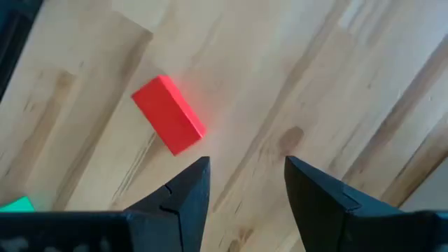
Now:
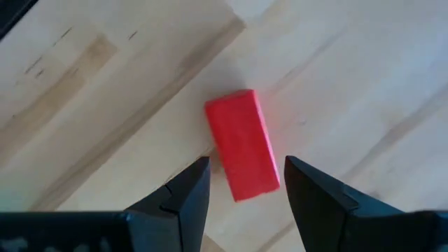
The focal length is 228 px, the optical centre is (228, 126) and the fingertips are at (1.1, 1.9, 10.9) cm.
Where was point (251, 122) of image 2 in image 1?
[167, 98]
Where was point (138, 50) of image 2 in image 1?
[88, 73]
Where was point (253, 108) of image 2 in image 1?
[163, 87]
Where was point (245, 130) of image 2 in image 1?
[165, 106]
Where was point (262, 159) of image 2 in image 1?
[185, 125]
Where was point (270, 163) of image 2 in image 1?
[190, 125]
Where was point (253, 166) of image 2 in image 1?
[178, 129]
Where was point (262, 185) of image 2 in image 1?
[189, 140]
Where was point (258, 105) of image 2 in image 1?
[166, 84]
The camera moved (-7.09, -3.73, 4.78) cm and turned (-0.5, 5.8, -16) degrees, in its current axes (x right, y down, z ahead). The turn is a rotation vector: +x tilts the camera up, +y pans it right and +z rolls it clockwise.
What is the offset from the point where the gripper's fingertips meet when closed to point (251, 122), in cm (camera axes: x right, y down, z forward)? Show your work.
Same point in image 1: (167, 98)
Lens distortion: small
Without the rotation = (167, 98) rotated by (0.5, -5.8, 16) degrees = (153, 76)
Parallax in x = 153 - 251 = -98 px
Pixels from centre = 153 - 228 = -75 px
Depth = (focal length · move right - pixels from centre · move ahead) / parallax = (228 · (-7.09) - (-75) · 4.78) / (-98) = (-1616.52 - (-358.5)) / (-98) = -1258.02 / (-98) = 12.8 cm
Right of the camera = (x - centre x) · depth / focal length = (251 - 228) · 12.8 / 228 = 1.3 cm
Down from the camera = (y - centre y) · depth / focal length = (122 - 126) · 12.8 / 228 = -0.2 cm
From the fingertips = (right, down, depth) - fingertips = (1.3, -0.2, 12.8) - (1.1, 1.9, 10.9) = (0.2, -2.1, 1.9) cm
Is that point where the fingertips would close? no
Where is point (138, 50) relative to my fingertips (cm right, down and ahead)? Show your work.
Same point in image 1: (88, 73)
Lens distortion: small
Without the rotation = (88, 73) rotated by (0.5, -5.8, 16) degrees = (76, 25)
Parallax in x = 76 - 138 = -62 px
Pixels from centre = 76 - 228 = -152 px
Depth = (focal length · move right - pixels from centre · move ahead) / parallax = (228 · (-7.09) - (-152) · 4.78) / (-62) = (-1616.52 - (-726.56)) / (-62) = -889.96 / (-62) = 14.4 cm
Right of the camera = (x - centre x) · depth / focal length = (138 - 228) · 14.4 / 228 = -5.7 cm
Down from the camera = (y - centre y) · depth / focal length = (50 - 126) · 14.4 / 228 = -4.8 cm
From the fingertips = (right, down, depth) - fingertips = (-5.7, -4.8, 14.4) - (1.1, 1.9, 10.9) = (-6.8, -6.7, 3.5) cm
Is that point where the fingertips would close? no
